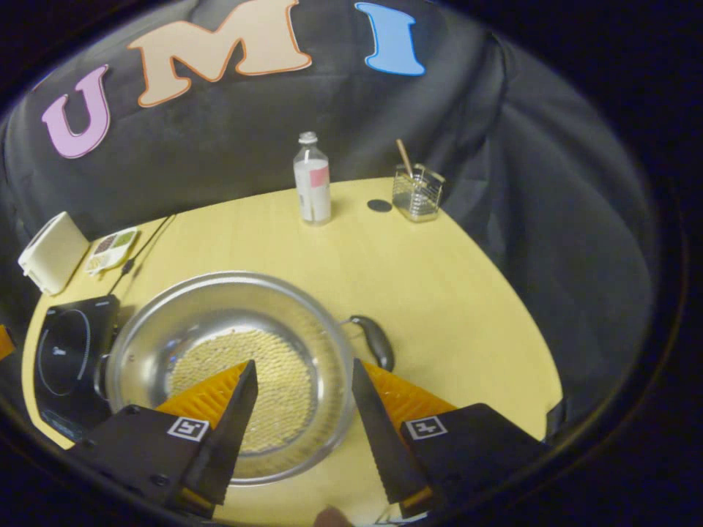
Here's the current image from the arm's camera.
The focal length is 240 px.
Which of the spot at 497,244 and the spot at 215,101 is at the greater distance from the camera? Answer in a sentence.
It's the spot at 497,244.

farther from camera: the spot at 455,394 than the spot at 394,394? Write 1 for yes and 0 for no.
1

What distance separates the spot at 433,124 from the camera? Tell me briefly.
49.7 cm.

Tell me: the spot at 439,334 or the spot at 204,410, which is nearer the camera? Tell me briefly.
The spot at 204,410.

